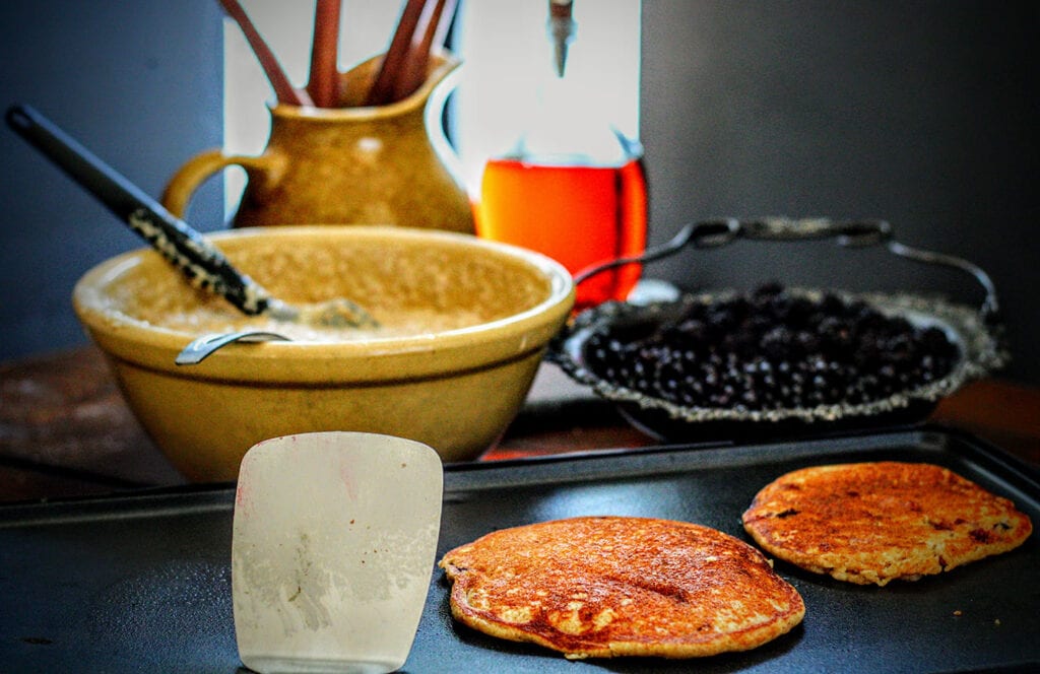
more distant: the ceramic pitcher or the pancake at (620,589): the ceramic pitcher
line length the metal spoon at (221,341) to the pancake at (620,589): 0.213 metres
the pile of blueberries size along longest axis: 0.211 metres
